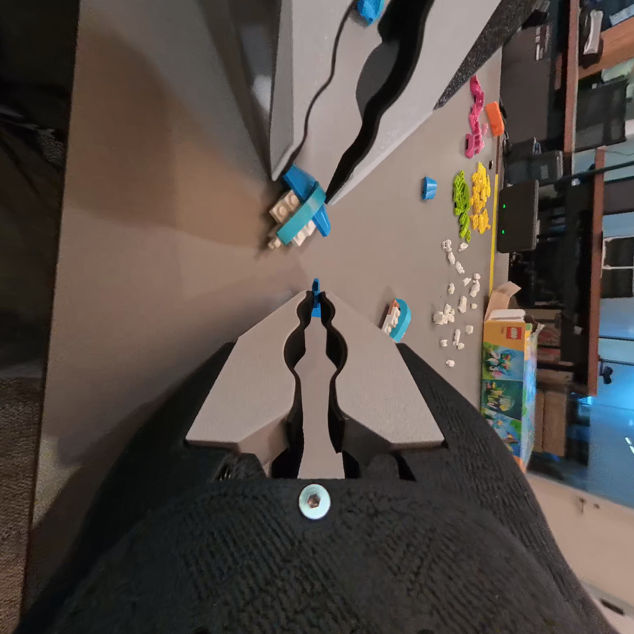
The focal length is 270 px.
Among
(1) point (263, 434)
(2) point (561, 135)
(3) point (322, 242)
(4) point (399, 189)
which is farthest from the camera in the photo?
(2) point (561, 135)

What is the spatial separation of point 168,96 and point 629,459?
4320 millimetres

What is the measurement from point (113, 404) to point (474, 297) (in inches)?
18.33

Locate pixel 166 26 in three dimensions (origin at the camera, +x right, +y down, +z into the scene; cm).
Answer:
(-5.9, -11.4, 10.5)

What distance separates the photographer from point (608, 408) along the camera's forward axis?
2764mm

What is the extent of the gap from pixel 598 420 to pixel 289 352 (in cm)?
416.9

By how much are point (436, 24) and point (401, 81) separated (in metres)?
0.018

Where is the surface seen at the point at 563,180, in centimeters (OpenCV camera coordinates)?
(127.4, -70.7, 137.7)

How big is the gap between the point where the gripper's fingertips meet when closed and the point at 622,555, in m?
4.579

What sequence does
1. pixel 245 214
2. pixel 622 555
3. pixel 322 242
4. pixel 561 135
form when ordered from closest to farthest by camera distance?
pixel 245 214
pixel 322 242
pixel 561 135
pixel 622 555

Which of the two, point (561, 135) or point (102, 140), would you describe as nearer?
point (102, 140)

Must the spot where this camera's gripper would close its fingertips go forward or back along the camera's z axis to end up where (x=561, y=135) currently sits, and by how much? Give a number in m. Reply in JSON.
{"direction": "forward", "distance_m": 1.292}

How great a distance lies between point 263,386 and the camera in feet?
0.260

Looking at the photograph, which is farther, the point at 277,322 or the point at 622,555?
the point at 622,555

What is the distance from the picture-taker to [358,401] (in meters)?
0.075

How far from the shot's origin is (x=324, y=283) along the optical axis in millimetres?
174

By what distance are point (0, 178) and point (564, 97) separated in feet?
7.578

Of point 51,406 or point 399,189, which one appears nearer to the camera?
point 51,406

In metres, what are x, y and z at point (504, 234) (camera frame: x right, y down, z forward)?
(0.371, -0.162, 0.525)

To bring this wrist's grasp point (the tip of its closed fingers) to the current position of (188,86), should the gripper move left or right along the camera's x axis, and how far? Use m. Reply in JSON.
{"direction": "left", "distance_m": 0.053}

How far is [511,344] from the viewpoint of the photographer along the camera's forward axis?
1.451 ft

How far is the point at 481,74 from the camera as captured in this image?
420 millimetres

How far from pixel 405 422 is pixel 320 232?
0.432 ft

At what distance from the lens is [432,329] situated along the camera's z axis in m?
0.307

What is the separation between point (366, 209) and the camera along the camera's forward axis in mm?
206

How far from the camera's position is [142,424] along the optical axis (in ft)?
0.338

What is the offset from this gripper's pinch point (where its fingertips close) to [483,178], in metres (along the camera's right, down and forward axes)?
(0.270, -0.211, 0.277)
